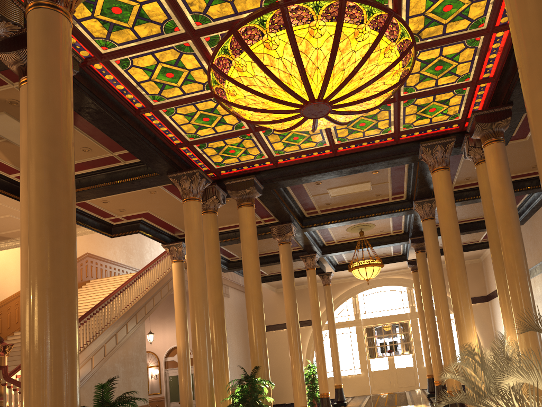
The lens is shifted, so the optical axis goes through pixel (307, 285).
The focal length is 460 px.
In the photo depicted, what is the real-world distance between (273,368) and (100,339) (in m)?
13.8

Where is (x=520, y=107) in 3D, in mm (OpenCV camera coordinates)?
(3613, -3051, 7886)

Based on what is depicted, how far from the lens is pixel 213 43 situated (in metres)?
5.89

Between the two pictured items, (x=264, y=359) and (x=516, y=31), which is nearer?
(x=516, y=31)

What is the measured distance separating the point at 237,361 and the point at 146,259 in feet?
22.9

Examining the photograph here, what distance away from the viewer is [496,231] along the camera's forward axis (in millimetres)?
8421

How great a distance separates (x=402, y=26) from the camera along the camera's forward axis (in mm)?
5843

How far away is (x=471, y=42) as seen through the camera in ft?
21.3

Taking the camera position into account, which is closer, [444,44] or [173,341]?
[444,44]

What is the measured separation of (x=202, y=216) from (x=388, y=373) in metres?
17.0

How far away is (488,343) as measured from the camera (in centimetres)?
2353

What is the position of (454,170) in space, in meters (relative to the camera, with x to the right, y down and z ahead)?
(3.56, -2.80, 11.24)

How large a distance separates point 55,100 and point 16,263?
43.7ft

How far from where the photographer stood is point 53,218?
3699 mm

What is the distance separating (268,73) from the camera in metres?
5.92

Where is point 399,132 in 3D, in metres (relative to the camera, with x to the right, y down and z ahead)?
(1.72, -2.94, 8.82)

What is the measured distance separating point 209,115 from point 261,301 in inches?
142

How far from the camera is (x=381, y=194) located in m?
12.3

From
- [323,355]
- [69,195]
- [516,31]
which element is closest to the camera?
[516,31]

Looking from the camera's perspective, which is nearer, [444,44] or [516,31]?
[516,31]

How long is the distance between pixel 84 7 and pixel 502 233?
667cm

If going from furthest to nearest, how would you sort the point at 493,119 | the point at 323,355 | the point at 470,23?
the point at 323,355 → the point at 493,119 → the point at 470,23

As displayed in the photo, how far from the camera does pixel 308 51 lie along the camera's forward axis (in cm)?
567
